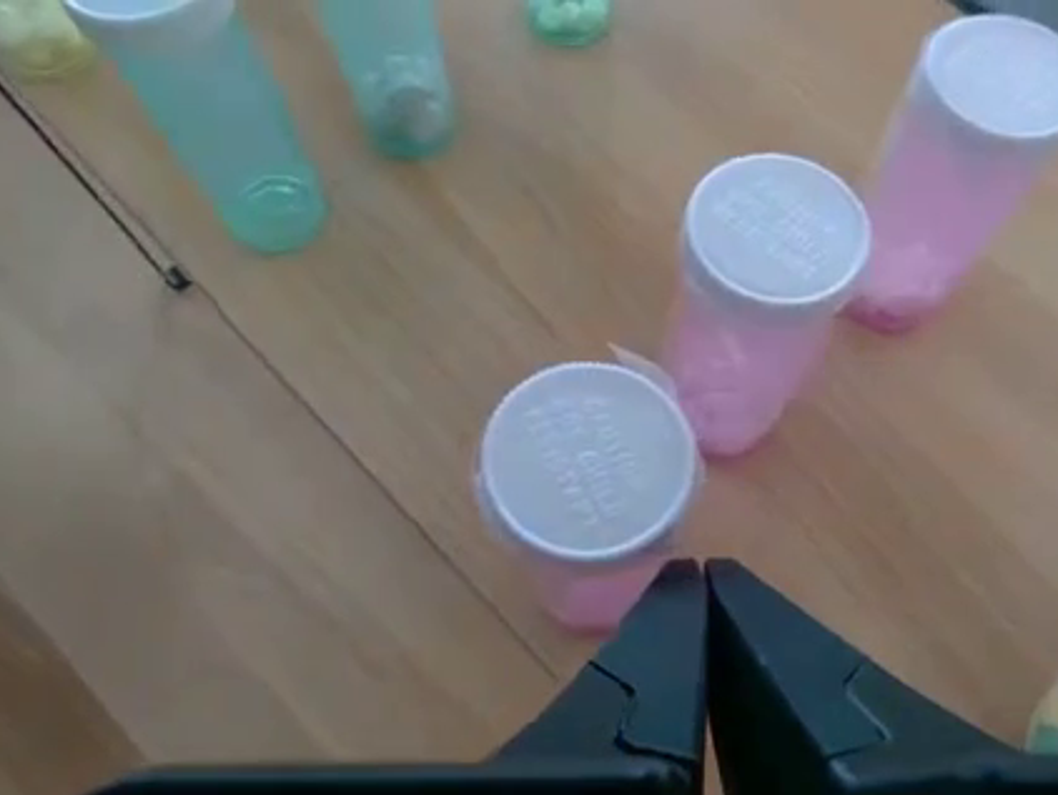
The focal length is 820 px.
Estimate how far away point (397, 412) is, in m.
0.169
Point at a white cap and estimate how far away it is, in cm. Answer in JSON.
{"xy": [587, 447], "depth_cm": 10.1}
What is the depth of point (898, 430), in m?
0.174
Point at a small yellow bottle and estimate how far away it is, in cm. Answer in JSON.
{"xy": [21, 38], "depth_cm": 20.1}
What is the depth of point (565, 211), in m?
0.190
